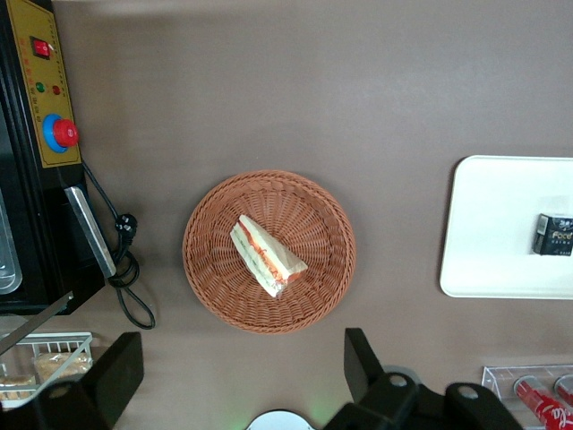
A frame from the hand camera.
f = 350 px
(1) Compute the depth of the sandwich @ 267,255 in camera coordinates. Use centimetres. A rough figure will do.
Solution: 54 centimetres
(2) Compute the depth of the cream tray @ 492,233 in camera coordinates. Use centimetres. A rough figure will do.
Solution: 63 centimetres
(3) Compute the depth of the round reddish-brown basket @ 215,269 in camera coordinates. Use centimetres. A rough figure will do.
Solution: 64 centimetres
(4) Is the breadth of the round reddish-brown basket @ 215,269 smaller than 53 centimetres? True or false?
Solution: true
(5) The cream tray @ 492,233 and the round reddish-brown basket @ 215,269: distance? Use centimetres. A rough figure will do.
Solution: 51 centimetres
